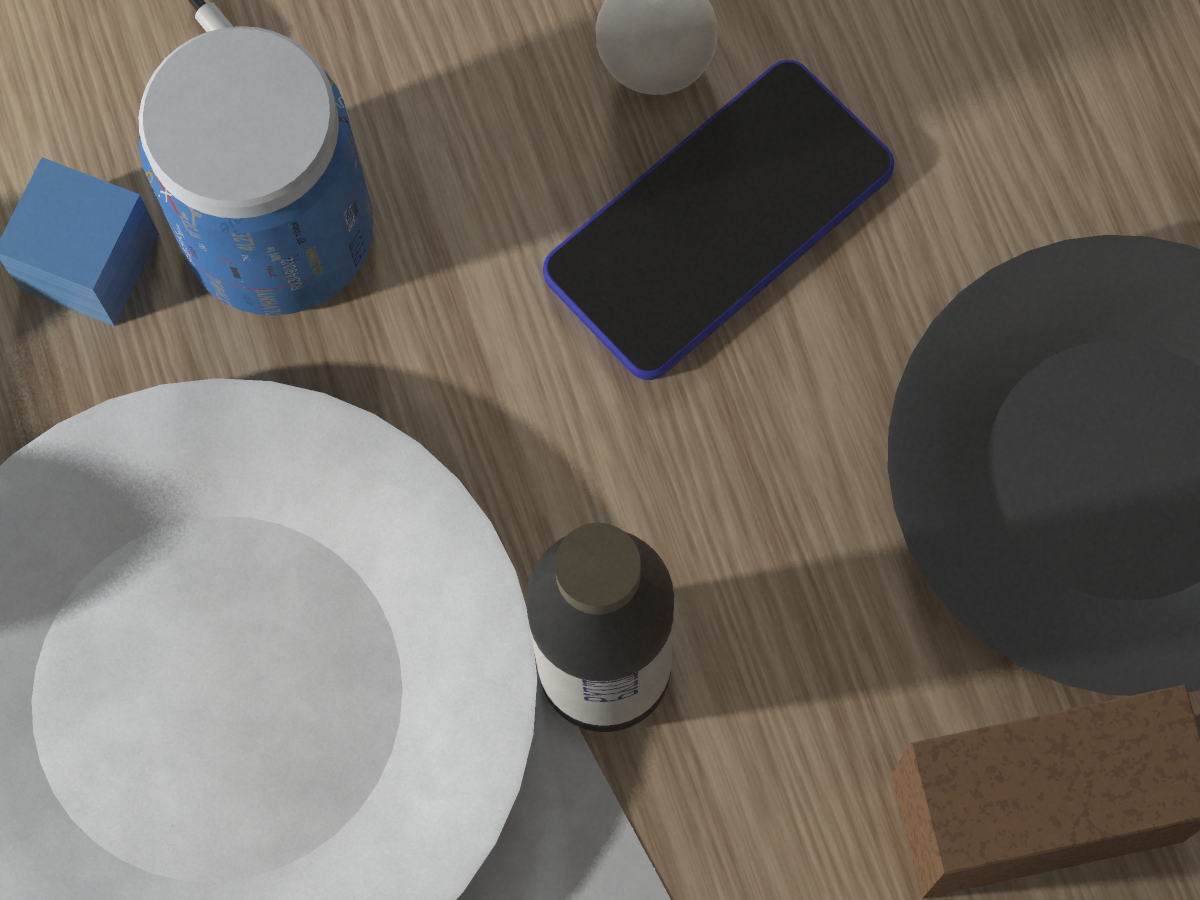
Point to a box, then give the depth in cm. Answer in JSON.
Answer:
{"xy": [1051, 791], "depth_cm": 96.8}

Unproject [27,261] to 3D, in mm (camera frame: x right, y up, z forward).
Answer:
(-238, 78, 1068)

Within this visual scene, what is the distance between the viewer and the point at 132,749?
1.050 metres

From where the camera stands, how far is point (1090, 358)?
1092mm

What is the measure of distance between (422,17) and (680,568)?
278mm

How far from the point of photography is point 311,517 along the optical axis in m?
1.075

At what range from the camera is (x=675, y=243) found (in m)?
1.105

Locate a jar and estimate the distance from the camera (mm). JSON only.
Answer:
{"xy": [256, 170], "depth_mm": 995}

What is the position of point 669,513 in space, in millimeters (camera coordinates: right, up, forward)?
(29, -27, 1079)

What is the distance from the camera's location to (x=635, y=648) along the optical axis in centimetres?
93.2

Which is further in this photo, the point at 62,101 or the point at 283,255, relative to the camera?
the point at 62,101

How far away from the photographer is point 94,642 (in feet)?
3.487

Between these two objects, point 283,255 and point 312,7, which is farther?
point 312,7

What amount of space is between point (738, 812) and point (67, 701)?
0.279 m

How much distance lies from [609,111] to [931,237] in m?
0.152

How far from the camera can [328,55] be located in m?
1.143

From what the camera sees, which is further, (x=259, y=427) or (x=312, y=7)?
(x=312, y=7)

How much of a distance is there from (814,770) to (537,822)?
115 mm

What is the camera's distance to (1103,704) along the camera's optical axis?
0.977 metres
